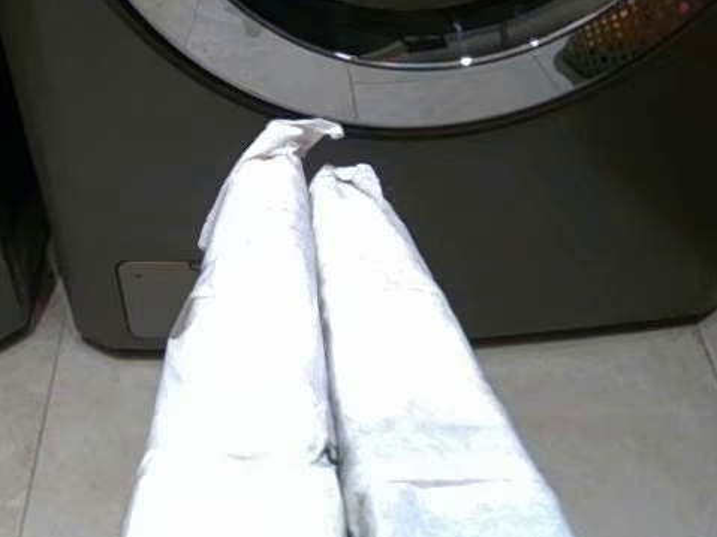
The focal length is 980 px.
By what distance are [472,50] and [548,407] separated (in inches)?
15.02

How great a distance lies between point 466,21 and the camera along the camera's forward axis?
757 millimetres

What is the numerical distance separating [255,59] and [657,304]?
0.501 meters

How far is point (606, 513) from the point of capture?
0.902m

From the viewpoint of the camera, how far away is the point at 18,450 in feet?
2.994

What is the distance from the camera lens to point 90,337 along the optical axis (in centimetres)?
98.1

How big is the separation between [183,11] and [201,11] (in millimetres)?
13

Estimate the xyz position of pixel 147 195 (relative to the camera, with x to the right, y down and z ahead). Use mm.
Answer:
(-186, -65, 834)

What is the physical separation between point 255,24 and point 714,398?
22.92 inches

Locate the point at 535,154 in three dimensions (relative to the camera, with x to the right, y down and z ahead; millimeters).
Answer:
(144, -98, 850)

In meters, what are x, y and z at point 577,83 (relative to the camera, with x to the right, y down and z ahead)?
(0.167, -0.147, 0.795)

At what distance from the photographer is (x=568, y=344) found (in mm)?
1035

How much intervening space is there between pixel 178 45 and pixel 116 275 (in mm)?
267

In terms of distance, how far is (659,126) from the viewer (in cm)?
85.2

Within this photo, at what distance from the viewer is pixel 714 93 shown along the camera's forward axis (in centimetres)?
83.6

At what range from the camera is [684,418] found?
0.975 m

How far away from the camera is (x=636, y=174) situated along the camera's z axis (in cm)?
88.6
